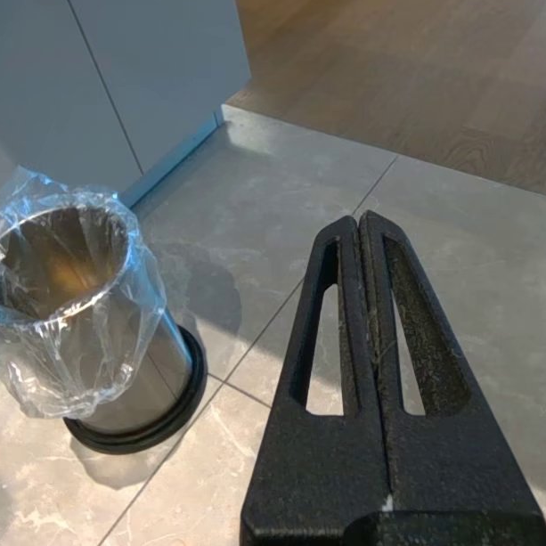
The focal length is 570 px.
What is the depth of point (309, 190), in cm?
113.9
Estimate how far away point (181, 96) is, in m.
1.077
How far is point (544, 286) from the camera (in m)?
0.927
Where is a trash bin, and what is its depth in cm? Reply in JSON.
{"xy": [78, 317], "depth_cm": 63.0}
